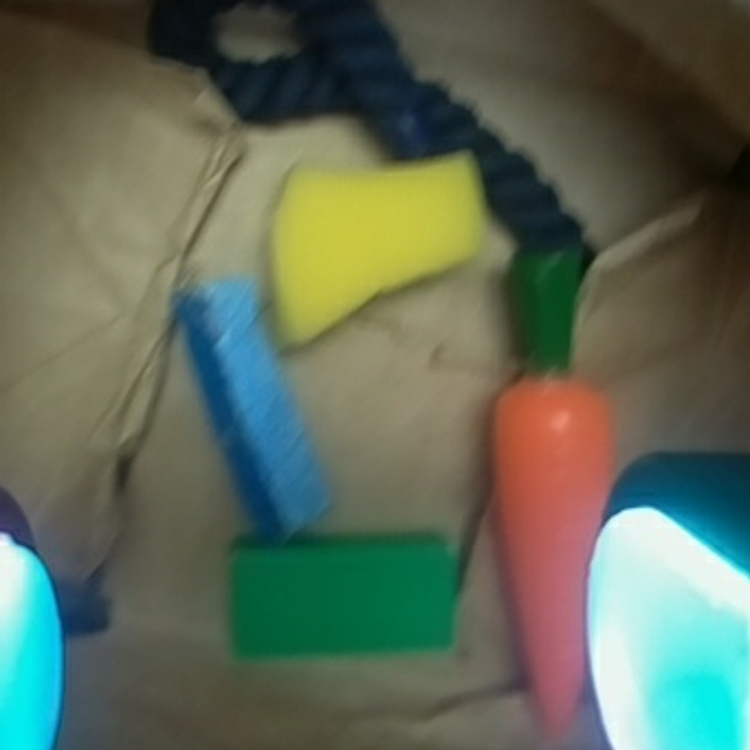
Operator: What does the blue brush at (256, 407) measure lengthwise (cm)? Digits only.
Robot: 6.6
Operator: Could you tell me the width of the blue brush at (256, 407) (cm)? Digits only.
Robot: 2.1
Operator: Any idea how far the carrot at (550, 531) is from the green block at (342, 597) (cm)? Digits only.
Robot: 5.7
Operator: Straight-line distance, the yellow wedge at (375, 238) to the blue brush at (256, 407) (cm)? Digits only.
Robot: 5.1
